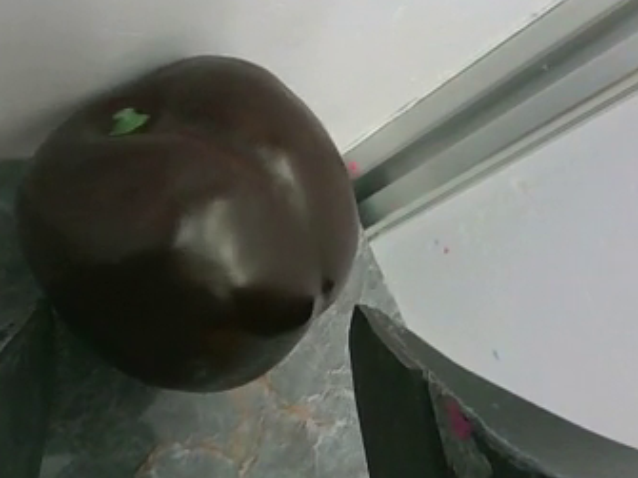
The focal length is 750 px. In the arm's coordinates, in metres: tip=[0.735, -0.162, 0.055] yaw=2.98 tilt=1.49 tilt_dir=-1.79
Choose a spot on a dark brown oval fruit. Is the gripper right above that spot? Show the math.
Dark brown oval fruit: at (187, 219)
Going straight down, the gripper lands at: (202, 324)
Offset right in the image ≈ -0.020 m
Offset up in the image ≈ 0.004 m
Image right, in the arm's axes = (cos(yaw), sin(yaw)) = (cos(2.98), sin(2.98)) = (-0.987, 0.161)
Image up, in the arm's axes = (-sin(yaw), cos(yaw)) = (-0.161, -0.987)
Move = offset right · image right + offset up · image up = -0.020 · (-0.987, 0.161) + 0.004 · (-0.161, -0.987) = (0.019, -0.007) m
Goal = tip + move = (0.735, -0.162) + (0.019, -0.007) = (0.754, -0.169) m
Length of the move = √(0.019² + (-0.007)²) = 0.02025 m
Lined up (within 0.02 m)? 0.02025 ≥ 0.02, so no
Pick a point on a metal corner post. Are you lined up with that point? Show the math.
Metal corner post: at (597, 29)
Going straight down, the gripper lands at: (202, 324)
Offset right in the image ≈ 0.098 m
Offset up in the image ≈ 0.097 m
Image right, in the arm's axes = (cos(yaw), sin(yaw)) = (cos(2.98), sin(2.98)) = (-0.987, 0.161)
Image up, in the arm's axes = (-sin(yaw), cos(yaw)) = (-0.161, -0.987)
Move = offset right · image right + offset up · image up = 0.098 · (-0.987, 0.161) + 0.097 · (-0.161, -0.987) = (-0.112, -0.080) m
Goal = tip + move = (0.735, -0.162) + (-0.112, -0.080) = (0.623, -0.242) m
Length of the move = √((-0.112)² + (-0.080)²) = 0.138 m
Lined up (within 0.02 m)? 0.138 ≥ 0.02, so no
